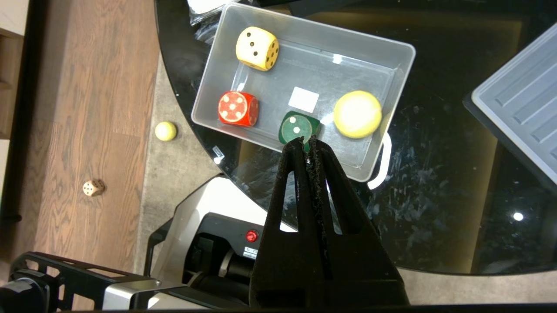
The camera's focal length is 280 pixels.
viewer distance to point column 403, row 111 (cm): 40.5
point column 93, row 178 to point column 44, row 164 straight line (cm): 26.4
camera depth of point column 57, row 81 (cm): 109.9
